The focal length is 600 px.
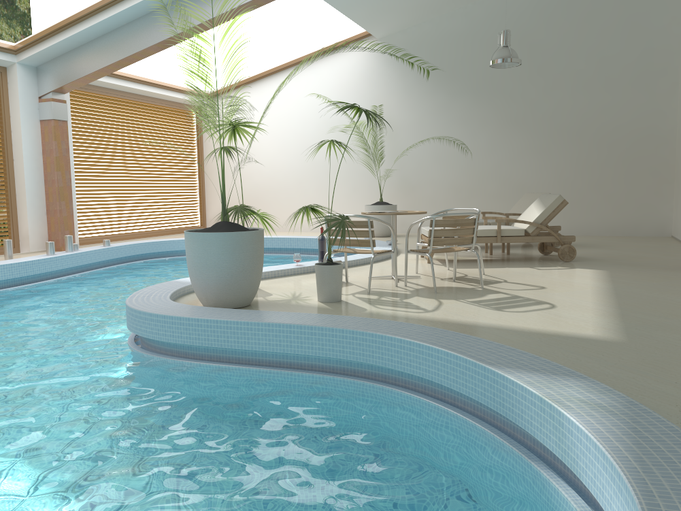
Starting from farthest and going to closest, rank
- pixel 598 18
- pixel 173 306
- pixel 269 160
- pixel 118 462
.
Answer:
pixel 269 160 > pixel 598 18 > pixel 173 306 > pixel 118 462

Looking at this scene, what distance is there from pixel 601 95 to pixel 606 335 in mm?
8843

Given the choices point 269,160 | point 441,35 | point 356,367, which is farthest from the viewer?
point 269,160

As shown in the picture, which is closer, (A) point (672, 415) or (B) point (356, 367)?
(A) point (672, 415)

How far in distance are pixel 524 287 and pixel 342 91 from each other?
28.2ft

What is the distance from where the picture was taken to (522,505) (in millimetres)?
2328

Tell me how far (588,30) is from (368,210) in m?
5.33

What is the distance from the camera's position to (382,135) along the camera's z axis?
1304 centimetres

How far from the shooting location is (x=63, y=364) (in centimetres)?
437

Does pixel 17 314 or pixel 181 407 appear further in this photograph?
pixel 17 314

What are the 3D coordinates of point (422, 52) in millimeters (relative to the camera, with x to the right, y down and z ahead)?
(1710, -4225, 12524)

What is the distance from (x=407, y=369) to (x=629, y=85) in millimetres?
9834

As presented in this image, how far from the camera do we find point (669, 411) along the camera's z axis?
257 cm

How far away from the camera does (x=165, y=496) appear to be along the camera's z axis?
8.03 feet

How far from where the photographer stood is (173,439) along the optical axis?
3.01 meters

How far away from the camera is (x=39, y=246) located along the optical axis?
10138 millimetres

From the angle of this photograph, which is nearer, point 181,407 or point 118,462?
point 118,462

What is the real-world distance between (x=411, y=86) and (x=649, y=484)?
38.4ft

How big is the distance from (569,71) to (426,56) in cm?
285

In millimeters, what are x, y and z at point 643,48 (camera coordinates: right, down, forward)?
(5551, -3783, 11011)

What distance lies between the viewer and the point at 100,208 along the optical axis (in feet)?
39.6

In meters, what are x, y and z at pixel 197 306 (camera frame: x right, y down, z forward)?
(-1.11, 0.40, 4.69)

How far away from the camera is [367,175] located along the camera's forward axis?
13.3 meters
